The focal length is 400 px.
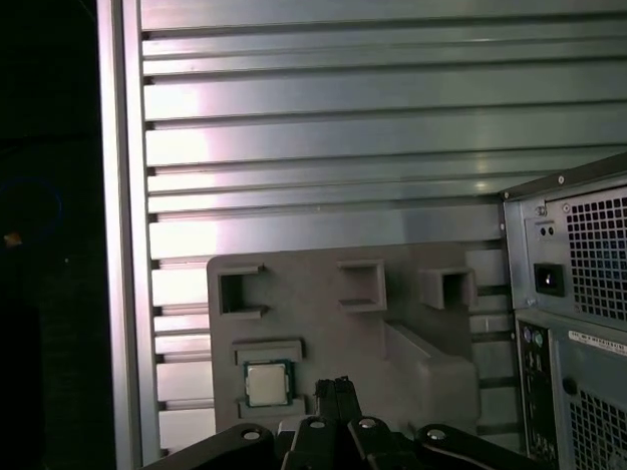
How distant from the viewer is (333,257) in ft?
1.098

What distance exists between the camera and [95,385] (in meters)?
1.144

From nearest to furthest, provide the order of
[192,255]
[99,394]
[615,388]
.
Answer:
[615,388], [192,255], [99,394]

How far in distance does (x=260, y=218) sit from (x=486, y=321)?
0.702 feet

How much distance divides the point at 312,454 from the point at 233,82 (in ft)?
1.055

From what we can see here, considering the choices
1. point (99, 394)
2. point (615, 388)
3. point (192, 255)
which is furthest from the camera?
point (99, 394)

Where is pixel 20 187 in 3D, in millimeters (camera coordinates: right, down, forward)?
(-875, -141, 1170)

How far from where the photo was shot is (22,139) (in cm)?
115.6

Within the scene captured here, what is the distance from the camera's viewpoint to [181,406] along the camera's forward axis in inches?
13.07

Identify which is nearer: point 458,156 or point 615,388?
point 615,388

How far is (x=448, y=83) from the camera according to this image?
0.350m

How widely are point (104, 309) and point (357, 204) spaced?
106.5 cm

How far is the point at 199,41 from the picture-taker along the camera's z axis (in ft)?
1.137

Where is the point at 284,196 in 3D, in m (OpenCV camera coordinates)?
(-0.025, -0.033, 0.342)

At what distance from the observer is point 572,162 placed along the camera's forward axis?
1.149 ft

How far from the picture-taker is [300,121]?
346 mm

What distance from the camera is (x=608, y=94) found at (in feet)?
1.163

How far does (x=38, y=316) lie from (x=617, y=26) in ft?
4.656

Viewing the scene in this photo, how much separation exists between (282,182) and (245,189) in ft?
0.107

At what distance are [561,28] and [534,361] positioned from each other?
0.964 feet

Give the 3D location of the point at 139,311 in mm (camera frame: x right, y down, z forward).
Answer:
(-147, 65, 333)

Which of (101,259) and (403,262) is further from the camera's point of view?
(101,259)

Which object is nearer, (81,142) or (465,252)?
(465,252)
